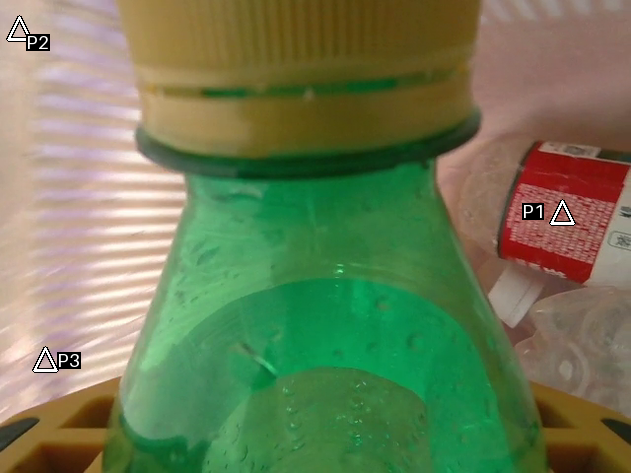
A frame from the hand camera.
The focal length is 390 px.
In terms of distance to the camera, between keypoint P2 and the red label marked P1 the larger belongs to keypoint P2.
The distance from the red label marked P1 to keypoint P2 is 33.3 centimeters.
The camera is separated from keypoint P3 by 37.3 centimeters.
